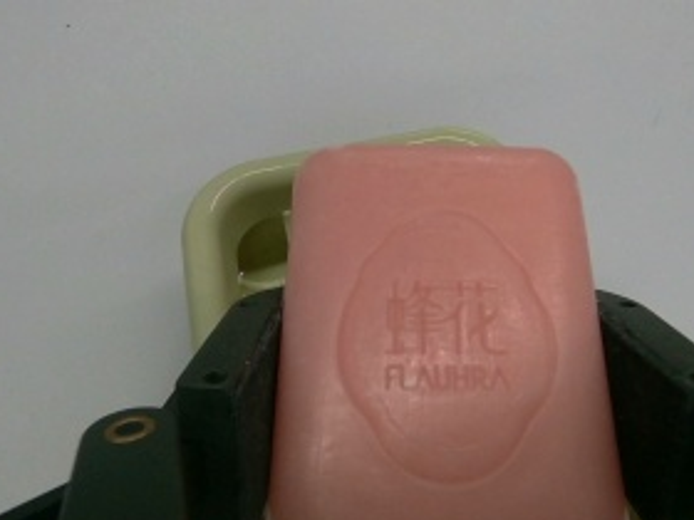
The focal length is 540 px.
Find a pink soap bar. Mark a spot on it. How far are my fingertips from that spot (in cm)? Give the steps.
Where the fingertips would meet: at (423, 328), depth ≈ 11.2 cm
Pink soap bar: at (449, 484), depth ≈ 6.6 cm
Ahead = object depth − fingertip depth = 6.6 − 11.2 = -4.6 cm
Right of the fingertips ≈ -0.1 cm
Down from the fingertips ≈ 1.7 cm
Distance = √(ahead² + right² + down²) = √((-4.6)² + (-0.1)² + 1.7²) = 4.9 cm
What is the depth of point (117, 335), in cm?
14.4
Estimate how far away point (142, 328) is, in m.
0.145
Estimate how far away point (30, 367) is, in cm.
13.9
